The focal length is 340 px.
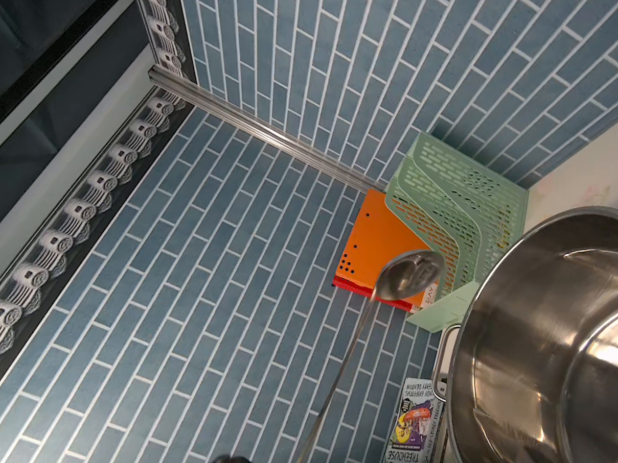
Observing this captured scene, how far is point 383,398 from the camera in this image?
0.80m

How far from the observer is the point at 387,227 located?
2.786ft

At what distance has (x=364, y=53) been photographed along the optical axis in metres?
0.69

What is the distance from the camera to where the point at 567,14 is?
0.48 meters

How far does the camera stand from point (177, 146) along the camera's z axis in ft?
3.11

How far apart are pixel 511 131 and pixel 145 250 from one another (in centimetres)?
83.0

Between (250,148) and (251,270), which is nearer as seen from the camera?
(251,270)

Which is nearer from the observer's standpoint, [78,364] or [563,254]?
[563,254]

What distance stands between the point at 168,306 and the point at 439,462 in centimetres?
65.1

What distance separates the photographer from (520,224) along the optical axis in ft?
2.20

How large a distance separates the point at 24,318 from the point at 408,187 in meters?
0.81

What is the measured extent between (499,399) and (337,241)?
1.942 feet

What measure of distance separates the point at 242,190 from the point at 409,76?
18.70 inches

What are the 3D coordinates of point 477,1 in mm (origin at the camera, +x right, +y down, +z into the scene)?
(261, -327, 526)

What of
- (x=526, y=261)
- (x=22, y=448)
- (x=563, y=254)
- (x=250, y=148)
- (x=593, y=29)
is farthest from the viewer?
(x=250, y=148)

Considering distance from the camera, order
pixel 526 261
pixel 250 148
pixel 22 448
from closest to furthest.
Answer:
pixel 526 261 → pixel 22 448 → pixel 250 148

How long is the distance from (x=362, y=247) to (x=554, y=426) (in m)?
0.54

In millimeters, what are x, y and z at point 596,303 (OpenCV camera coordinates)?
(349, 80, 359)

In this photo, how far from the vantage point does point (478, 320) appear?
407 mm

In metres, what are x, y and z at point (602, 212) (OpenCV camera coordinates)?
(0.251, -0.017, 0.260)

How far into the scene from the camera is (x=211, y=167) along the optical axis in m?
0.94

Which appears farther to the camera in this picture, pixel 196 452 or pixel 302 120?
pixel 302 120

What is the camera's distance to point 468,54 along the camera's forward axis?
593mm
